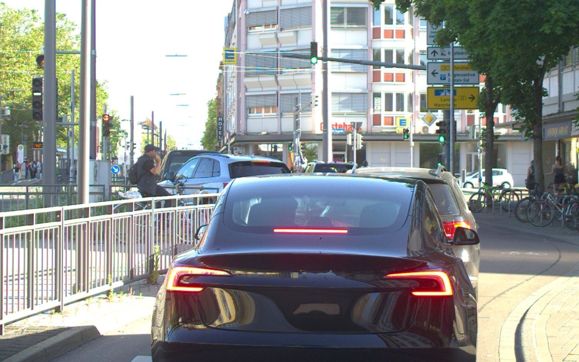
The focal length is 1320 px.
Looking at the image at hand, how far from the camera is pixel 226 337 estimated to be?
22.6 feet

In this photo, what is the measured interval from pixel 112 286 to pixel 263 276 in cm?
614

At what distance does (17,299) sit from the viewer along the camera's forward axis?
10445 mm

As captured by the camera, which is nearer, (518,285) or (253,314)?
(253,314)

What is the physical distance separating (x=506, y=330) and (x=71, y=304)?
12.9ft

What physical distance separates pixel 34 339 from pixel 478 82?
4000cm

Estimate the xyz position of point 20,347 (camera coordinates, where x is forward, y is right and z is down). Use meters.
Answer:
(9.96, -2.03, 1.25)

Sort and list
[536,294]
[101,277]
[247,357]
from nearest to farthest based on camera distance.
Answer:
[247,357] < [101,277] < [536,294]

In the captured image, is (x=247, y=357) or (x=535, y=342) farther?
(x=535, y=342)

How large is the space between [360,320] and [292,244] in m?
0.53

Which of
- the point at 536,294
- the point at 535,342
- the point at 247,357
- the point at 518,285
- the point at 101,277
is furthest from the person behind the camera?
the point at 518,285

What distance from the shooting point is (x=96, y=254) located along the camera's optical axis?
12403mm

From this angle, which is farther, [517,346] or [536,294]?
[536,294]

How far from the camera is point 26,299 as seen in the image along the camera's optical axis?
417 inches

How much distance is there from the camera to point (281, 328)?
6856 millimetres

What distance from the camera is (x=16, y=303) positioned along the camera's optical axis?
10388 millimetres

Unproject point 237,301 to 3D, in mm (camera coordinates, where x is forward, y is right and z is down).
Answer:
(6908, -270, 626)

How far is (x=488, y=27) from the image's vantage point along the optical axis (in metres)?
30.2

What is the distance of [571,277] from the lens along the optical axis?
17.7 m

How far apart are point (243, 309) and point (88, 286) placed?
571cm

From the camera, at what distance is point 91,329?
10985 mm

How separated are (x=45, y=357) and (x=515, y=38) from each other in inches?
819

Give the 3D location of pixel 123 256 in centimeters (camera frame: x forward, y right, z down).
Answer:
(1315, -165, 74)
